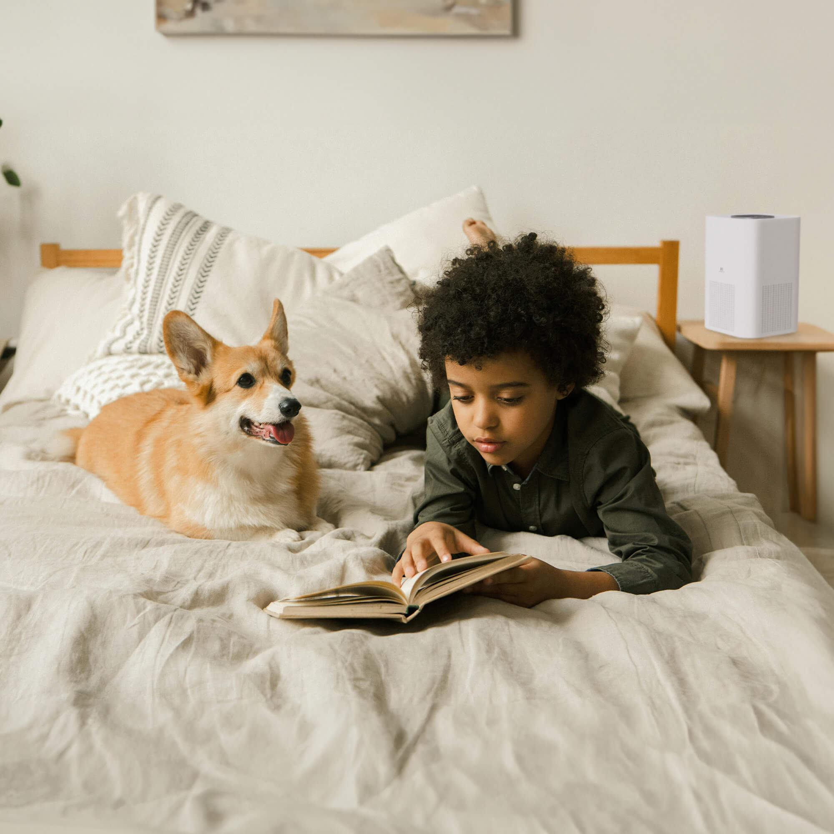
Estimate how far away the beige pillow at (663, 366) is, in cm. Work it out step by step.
Edges: (642, 312), (705, 412)
Real size ≈ 31.3 cm
Apparent size = sqrt((705 - 642)^2 + (412 - 312)^2) = 118 px
Focal length ≈ 760 px
Distance = focal length * real size / apparent size = 760 * 31.3 / 118 = 201.6 cm
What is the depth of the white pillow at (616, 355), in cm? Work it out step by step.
Edges: (624, 307), (606, 402)
Real size ≈ 24.3 cm
Apparent size = sqrt((624 - 606)^2 + (402 - 307)^2) = 97 px
Distance = focal length * real size / apparent size = 760 * 24.3 / 97 = 190.4 cm
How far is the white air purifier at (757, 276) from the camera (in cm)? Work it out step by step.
Edges: (752, 214), (752, 338)
Real size ≈ 33.1 cm
Apparent size = 338 - 214 = 124 px
Distance = focal length * real size / apparent size = 760 * 33.1 / 124 = 202.9 cm
